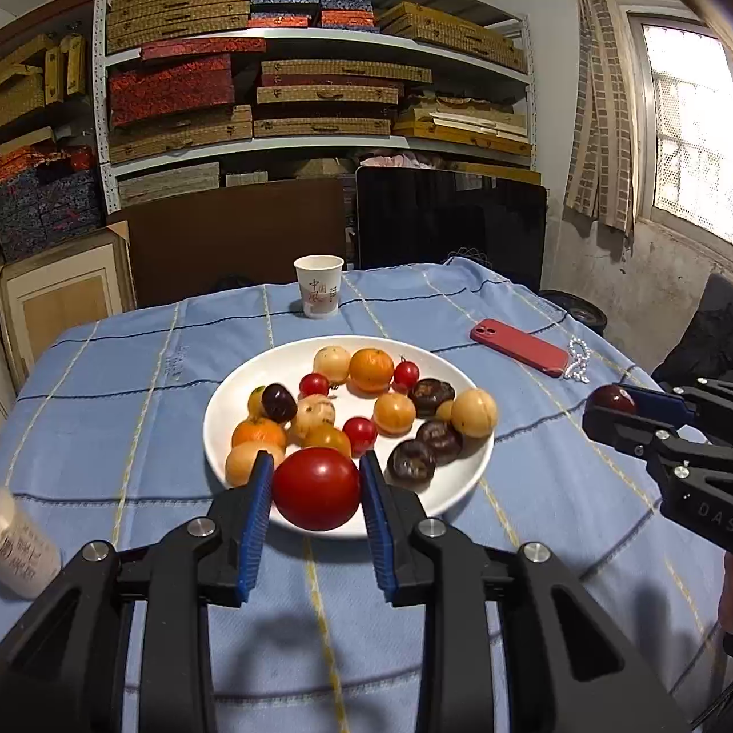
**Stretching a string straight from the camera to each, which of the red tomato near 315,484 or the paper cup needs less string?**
the red tomato

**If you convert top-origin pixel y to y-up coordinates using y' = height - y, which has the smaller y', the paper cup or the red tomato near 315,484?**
the red tomato

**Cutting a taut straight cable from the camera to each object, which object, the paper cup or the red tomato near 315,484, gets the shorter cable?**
the red tomato

